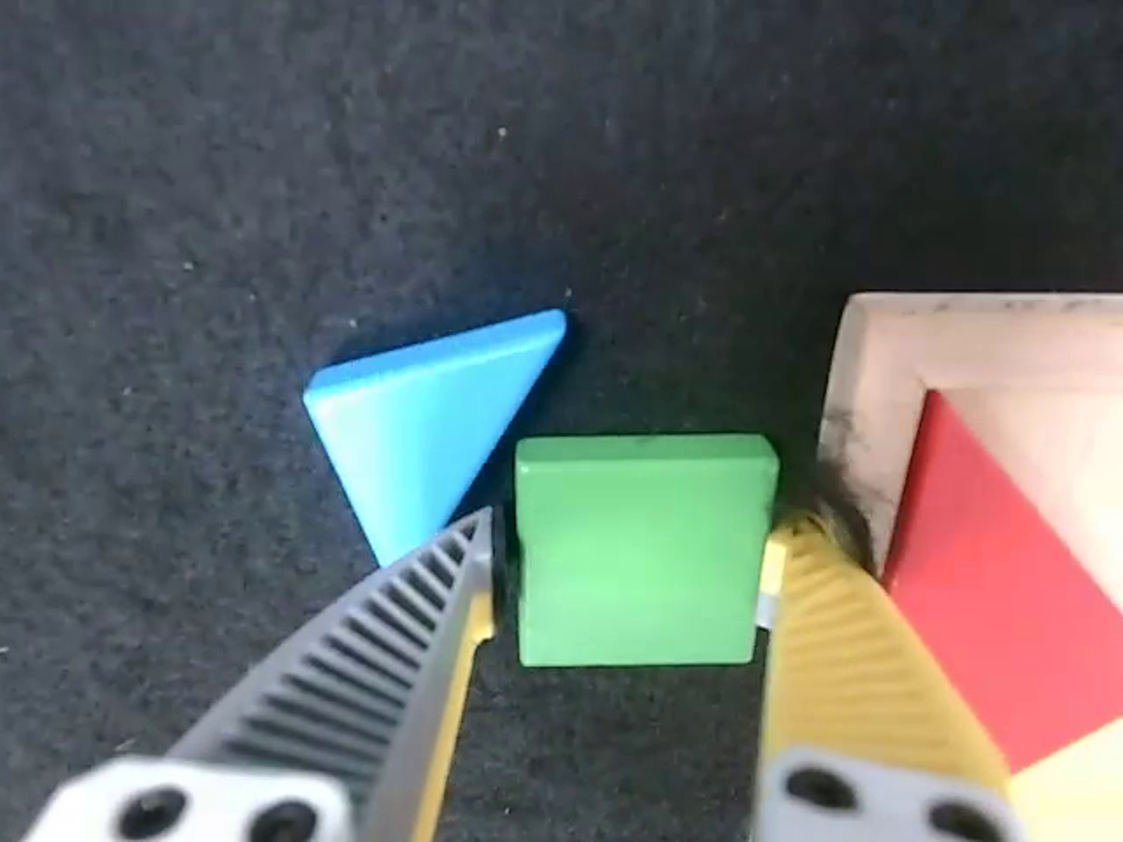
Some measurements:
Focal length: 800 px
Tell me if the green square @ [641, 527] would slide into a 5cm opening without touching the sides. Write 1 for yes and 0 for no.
1
